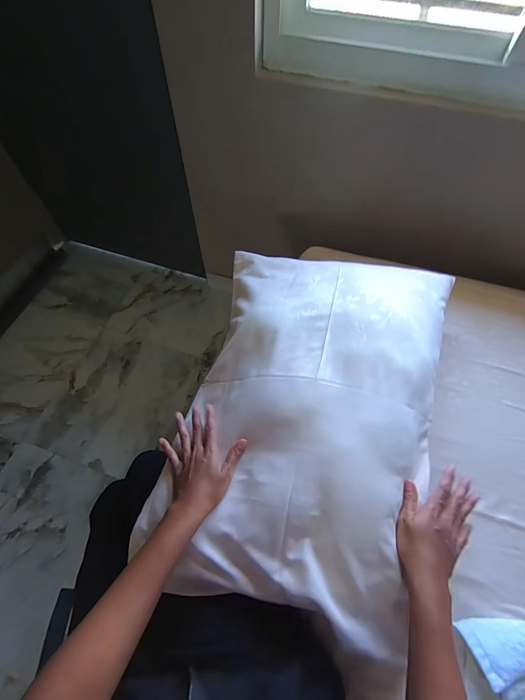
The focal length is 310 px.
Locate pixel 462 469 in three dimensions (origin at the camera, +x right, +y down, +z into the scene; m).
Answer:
(0.341, 0.205, 0.527)

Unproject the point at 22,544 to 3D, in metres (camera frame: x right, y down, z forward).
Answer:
(-0.687, 0.558, 0.869)

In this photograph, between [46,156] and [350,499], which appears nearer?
[350,499]

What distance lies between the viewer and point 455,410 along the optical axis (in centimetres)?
57.6

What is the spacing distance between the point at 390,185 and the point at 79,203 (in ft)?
4.368

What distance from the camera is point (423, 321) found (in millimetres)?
529

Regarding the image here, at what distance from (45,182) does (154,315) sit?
722 millimetres

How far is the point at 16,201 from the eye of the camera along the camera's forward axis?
1176 millimetres

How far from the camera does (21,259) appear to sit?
4.097 ft

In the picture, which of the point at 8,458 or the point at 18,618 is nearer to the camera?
the point at 18,618

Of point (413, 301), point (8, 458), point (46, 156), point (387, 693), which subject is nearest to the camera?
point (387, 693)

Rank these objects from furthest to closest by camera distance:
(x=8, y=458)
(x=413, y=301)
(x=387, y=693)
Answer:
(x=8, y=458), (x=413, y=301), (x=387, y=693)

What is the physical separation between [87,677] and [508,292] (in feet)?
3.243

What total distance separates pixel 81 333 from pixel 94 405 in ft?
1.041

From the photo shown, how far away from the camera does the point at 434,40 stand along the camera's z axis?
0.651m

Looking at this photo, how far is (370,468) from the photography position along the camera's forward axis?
16.66 inches

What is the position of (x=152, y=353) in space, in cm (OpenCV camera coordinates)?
(-42.0, 1.3, 117.8)

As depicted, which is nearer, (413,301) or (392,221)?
(413,301)

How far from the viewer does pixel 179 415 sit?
1.633ft

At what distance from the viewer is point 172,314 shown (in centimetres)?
125.3

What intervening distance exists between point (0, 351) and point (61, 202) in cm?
70.0

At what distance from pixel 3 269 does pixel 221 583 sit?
4.559 ft

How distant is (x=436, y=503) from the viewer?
1.339 feet
